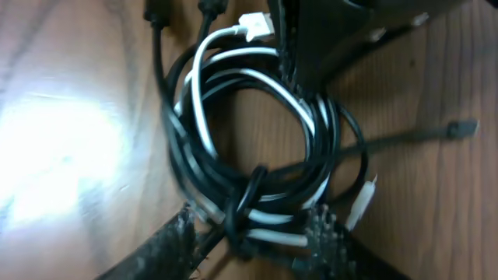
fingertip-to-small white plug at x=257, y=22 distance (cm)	11.6
